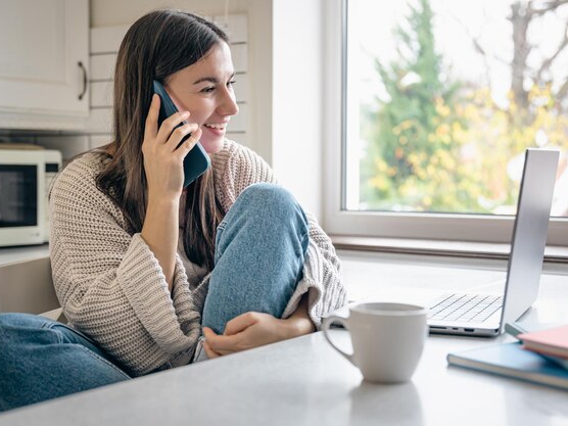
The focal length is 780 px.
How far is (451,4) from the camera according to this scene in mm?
2224

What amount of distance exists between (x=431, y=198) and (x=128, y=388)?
5.62 ft

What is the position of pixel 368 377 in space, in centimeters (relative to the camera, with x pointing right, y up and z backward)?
(8, -16, -75)

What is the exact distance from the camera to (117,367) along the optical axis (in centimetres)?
134

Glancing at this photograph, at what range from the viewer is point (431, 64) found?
2.26 metres

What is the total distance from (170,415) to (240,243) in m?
0.48

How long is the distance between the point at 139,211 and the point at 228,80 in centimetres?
32

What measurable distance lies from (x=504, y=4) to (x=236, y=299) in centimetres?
141

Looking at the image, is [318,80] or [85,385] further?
[318,80]

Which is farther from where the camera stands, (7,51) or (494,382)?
(7,51)

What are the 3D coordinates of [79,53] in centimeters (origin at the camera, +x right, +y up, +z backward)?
(-64, 49, -243)

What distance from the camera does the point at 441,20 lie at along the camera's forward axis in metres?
2.24

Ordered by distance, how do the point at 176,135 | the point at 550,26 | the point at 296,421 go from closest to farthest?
1. the point at 296,421
2. the point at 176,135
3. the point at 550,26

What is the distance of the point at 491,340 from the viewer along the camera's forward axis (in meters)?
1.02

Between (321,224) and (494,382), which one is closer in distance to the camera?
(494,382)

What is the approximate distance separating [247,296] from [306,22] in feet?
4.56

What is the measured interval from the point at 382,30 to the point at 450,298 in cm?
124

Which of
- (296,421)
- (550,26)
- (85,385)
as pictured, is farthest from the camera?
(550,26)

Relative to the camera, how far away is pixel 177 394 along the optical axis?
0.68 m

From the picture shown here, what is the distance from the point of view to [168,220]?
1.36 metres

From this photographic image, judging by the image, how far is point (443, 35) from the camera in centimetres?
224

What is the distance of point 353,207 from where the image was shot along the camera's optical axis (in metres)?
2.43

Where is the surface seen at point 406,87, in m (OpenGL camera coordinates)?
(0.36, 0.37, -2.31)
